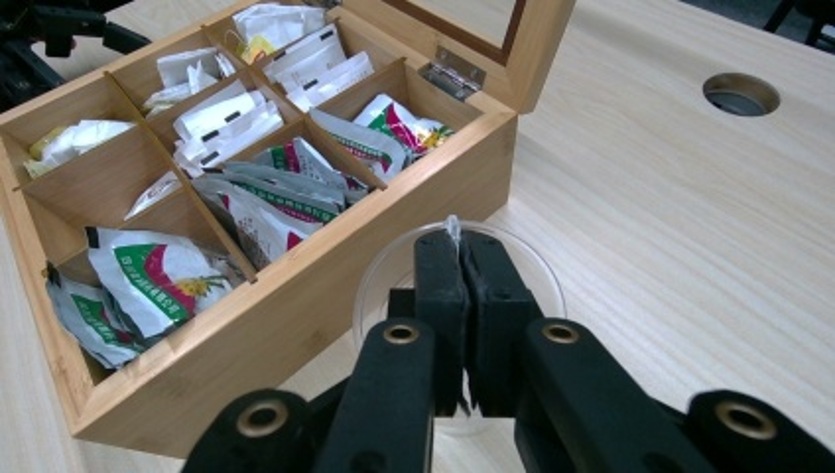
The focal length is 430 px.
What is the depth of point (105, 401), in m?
0.15
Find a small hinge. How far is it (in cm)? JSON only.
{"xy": [449, 73], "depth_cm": 24.1}
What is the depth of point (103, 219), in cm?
26.2
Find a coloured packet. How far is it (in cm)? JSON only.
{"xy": [164, 282], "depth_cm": 18.4}
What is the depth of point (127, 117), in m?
0.30
